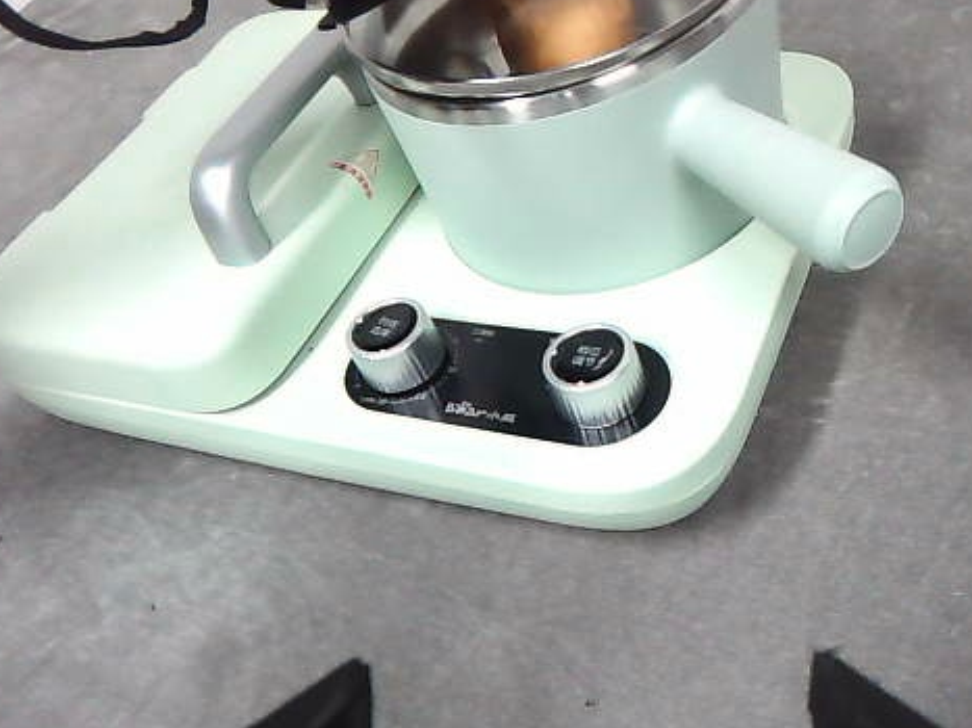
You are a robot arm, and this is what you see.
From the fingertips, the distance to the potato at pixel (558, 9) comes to 296 millimetres.
